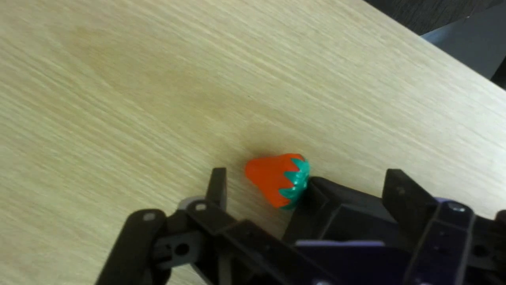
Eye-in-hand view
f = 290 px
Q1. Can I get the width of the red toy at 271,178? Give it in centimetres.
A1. That'd be about 4.0 centimetres.

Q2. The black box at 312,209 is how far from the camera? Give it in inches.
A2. The depth is 8.1 inches.

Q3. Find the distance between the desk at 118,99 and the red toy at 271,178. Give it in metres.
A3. I'd say 0.140 metres.

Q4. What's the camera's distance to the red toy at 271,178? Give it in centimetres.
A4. Estimated at 21.3 centimetres.

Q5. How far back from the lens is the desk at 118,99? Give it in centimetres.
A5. Roughly 23.7 centimetres from the viewpoint.

